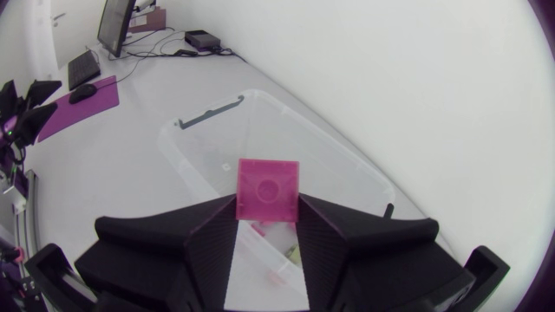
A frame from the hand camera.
1. Seen from the camera, which is farther off, pixel (x=301, y=113) or pixel (x=246, y=278)?
pixel (x=301, y=113)
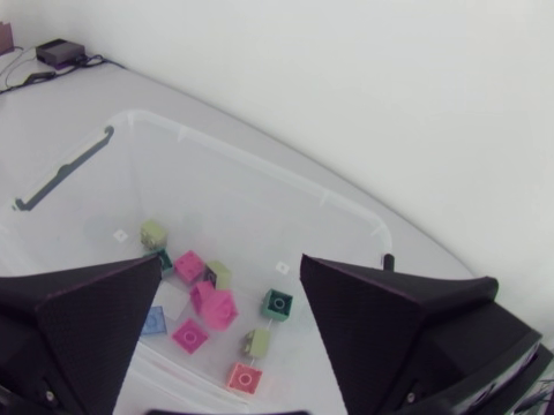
2. Seen from the camera, which is farther off, pixel (x=272, y=102) or pixel (x=394, y=353)?
pixel (x=272, y=102)
